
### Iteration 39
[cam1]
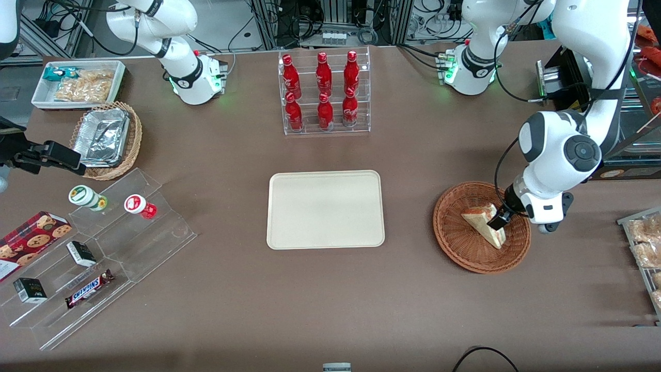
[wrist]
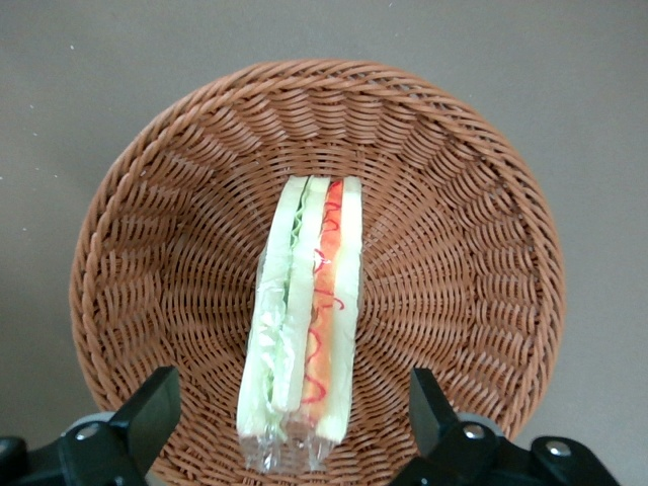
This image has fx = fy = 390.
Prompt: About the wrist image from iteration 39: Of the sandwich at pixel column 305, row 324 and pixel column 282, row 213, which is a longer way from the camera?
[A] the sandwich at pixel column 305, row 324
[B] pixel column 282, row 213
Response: B


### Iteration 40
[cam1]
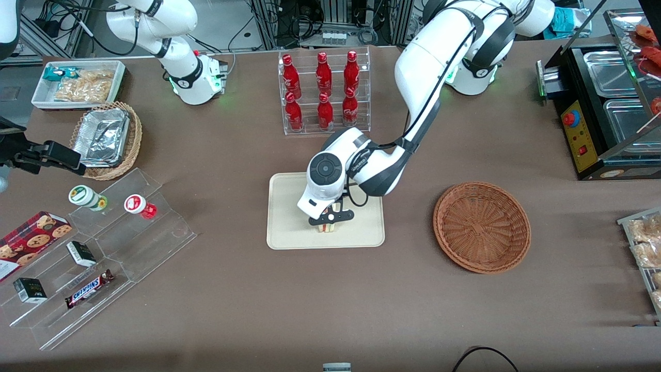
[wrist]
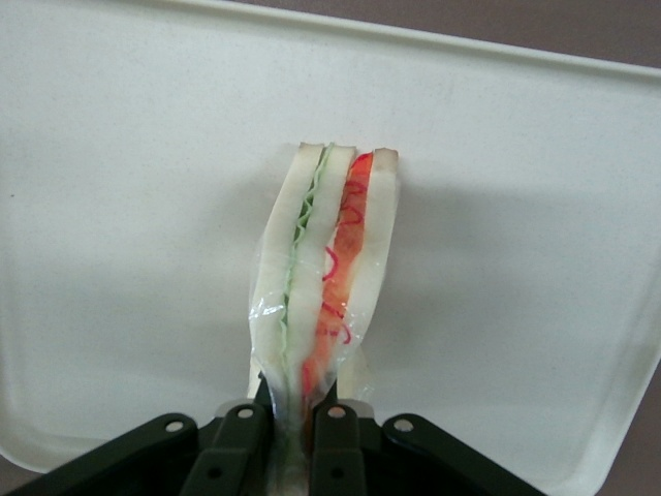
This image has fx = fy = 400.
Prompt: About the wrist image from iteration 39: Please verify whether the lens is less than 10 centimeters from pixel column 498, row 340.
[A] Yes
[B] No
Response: B

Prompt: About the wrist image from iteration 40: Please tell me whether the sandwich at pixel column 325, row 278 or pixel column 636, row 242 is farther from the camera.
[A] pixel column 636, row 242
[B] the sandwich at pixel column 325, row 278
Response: A

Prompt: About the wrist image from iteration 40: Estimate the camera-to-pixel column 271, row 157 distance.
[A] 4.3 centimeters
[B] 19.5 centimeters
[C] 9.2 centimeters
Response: B

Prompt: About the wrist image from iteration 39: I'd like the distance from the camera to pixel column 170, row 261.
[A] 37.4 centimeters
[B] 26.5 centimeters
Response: B

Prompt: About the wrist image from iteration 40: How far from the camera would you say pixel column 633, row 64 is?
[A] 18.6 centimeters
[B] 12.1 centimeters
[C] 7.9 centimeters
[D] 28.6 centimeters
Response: A

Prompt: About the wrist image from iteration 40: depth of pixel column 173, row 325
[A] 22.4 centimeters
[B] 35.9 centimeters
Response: A

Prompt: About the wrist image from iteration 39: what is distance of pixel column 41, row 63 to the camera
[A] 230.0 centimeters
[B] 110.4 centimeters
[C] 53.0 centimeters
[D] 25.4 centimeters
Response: D

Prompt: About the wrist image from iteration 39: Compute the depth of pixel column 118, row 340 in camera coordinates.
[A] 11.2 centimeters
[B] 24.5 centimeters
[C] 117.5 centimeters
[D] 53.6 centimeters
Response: B

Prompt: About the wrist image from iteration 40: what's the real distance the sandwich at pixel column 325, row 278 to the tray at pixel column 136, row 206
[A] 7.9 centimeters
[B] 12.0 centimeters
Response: B

